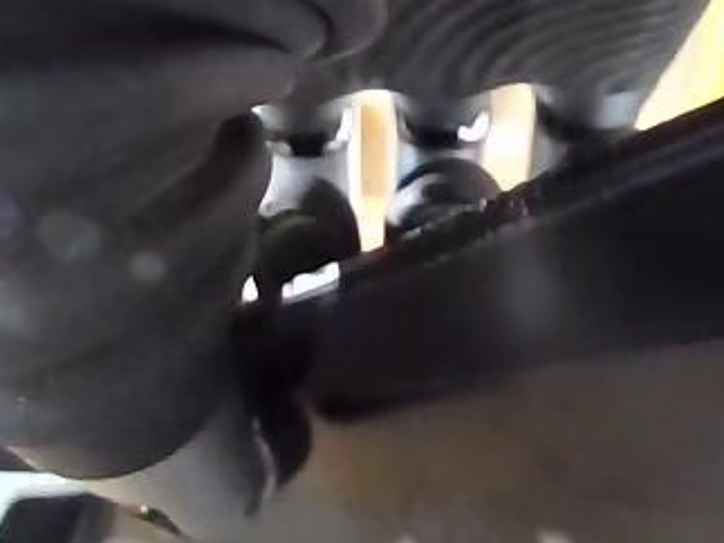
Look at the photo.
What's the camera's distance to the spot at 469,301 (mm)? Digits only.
87
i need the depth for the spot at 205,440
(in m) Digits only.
0.081
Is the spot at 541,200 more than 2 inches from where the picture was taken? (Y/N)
Y
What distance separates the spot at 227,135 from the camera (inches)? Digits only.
2.6
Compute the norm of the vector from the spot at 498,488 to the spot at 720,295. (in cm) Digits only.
3.8
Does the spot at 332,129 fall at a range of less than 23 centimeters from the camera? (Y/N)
Y
